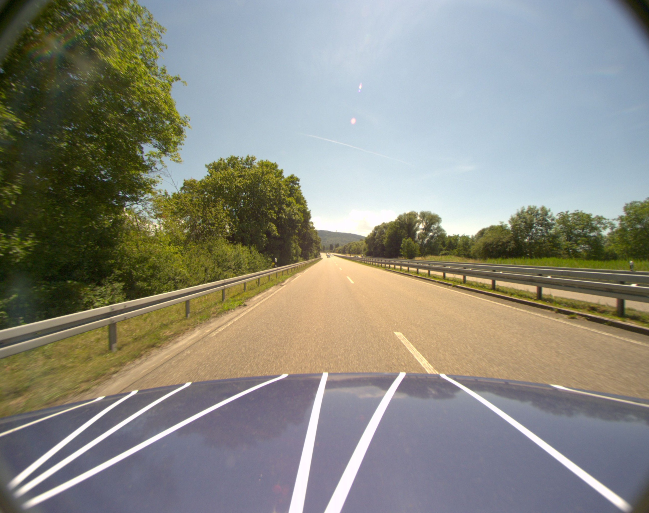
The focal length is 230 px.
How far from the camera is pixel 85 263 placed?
20.6 feet

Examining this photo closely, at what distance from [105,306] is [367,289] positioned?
9199 millimetres

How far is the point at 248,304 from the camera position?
7.96m

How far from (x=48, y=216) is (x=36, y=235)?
65cm

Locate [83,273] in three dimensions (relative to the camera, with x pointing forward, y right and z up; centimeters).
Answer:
(632, -673, -40)

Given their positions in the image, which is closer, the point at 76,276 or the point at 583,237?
the point at 76,276

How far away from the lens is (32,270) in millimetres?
4684

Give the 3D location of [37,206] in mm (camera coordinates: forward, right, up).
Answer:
(5073, -6420, 1166)

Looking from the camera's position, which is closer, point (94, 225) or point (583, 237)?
point (94, 225)

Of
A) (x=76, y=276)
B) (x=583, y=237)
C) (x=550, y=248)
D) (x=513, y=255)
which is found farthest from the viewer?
(x=583, y=237)

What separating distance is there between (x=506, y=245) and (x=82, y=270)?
135 ft

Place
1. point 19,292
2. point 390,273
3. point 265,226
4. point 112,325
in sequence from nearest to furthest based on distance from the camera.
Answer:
point 112,325 < point 19,292 < point 390,273 < point 265,226

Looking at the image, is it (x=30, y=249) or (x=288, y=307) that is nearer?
(x=30, y=249)

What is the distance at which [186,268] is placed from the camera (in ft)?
38.0

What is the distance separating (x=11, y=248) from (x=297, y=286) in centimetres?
945

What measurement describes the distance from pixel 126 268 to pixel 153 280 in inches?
36.7

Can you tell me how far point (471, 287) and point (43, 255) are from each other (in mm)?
13974

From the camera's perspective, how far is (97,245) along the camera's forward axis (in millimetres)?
6795

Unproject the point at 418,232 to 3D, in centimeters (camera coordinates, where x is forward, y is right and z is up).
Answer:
(7573, 3090, 878)

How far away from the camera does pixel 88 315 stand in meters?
6.00

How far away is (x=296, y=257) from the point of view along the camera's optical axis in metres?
36.8

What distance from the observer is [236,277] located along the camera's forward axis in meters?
14.2

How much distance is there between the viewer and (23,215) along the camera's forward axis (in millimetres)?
4385
